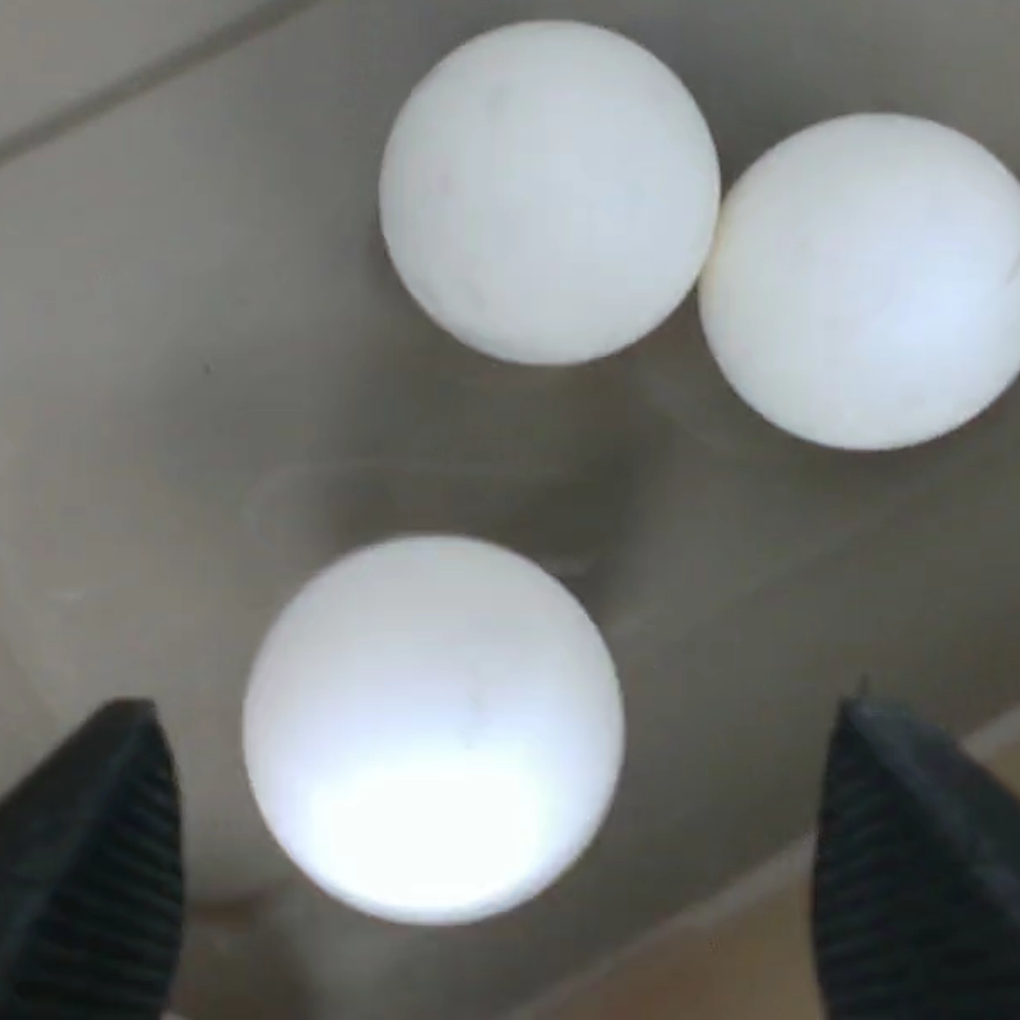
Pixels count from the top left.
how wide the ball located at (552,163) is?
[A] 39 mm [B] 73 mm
A
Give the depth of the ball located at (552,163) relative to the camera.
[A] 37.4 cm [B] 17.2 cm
B
